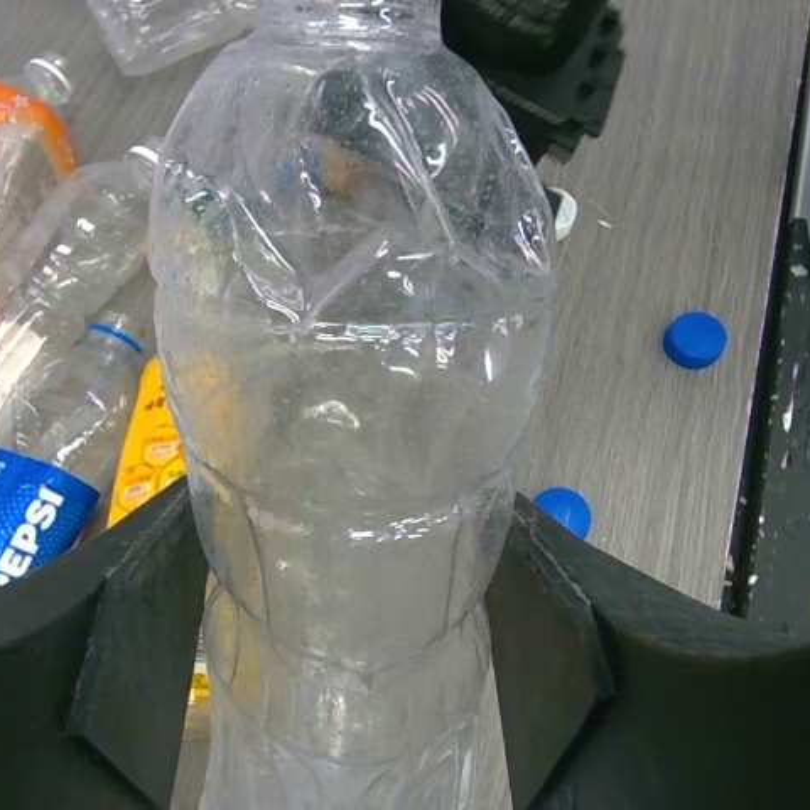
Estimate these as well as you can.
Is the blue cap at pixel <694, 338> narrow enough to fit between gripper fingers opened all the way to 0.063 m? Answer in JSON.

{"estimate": true}

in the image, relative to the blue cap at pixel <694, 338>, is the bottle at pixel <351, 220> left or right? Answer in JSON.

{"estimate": "left"}

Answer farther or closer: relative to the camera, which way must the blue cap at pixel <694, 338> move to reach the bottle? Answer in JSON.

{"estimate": "closer"}

